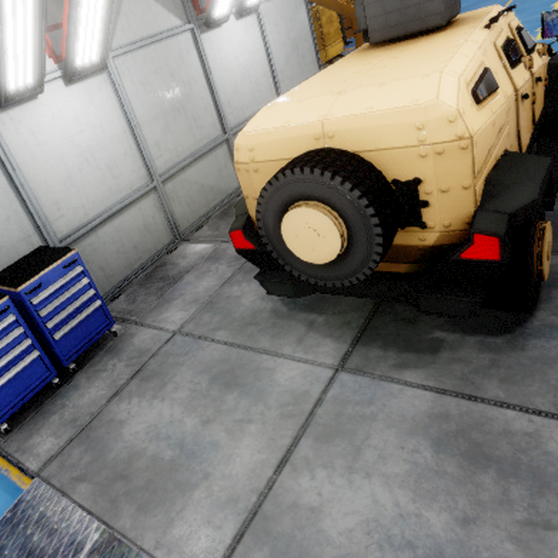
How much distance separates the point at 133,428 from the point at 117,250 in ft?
10.2

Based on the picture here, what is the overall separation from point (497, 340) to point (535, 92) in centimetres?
261

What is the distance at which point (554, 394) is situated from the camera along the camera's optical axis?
3435 millimetres

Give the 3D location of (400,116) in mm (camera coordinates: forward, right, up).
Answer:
(3108, 770, 1072)

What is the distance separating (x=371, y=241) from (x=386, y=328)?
1403mm

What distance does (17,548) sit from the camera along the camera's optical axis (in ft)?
10.9

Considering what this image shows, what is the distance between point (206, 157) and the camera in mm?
7805

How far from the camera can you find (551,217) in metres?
5.27

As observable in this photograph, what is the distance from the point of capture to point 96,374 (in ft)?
15.9

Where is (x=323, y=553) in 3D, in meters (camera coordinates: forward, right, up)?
(2.84, 0.24, -1.63)

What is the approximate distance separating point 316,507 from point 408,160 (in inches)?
93.7

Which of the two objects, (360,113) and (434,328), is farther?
(434,328)

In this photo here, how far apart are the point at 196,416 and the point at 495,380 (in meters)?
2.38

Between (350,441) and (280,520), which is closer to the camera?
(280,520)

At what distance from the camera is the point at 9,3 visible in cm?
397

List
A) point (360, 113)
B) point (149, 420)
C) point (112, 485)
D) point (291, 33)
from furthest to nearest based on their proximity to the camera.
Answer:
point (291, 33)
point (149, 420)
point (112, 485)
point (360, 113)

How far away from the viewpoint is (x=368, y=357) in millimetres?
4128

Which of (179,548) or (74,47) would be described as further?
(74,47)

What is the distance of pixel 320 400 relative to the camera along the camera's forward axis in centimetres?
385

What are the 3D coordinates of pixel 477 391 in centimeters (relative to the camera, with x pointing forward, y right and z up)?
(359, 140, -81)

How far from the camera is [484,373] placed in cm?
372

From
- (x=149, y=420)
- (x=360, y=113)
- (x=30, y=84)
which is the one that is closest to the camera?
(x=360, y=113)

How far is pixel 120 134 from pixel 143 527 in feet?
16.7
